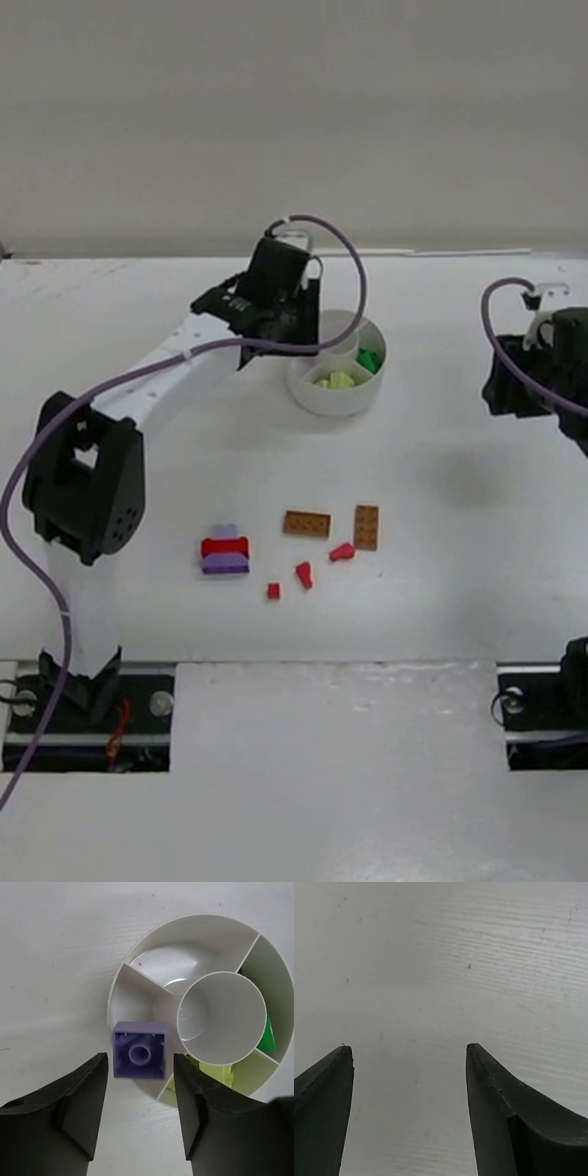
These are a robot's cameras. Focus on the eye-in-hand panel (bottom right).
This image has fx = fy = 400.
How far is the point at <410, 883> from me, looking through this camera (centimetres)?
I'd estimate 27.6 cm.

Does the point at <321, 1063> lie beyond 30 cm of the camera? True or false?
False.

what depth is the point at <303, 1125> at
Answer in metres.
Close to 0.089 m.

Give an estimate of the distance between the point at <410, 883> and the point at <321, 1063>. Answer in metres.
Around 0.193 m.

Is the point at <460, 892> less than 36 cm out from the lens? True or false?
True.

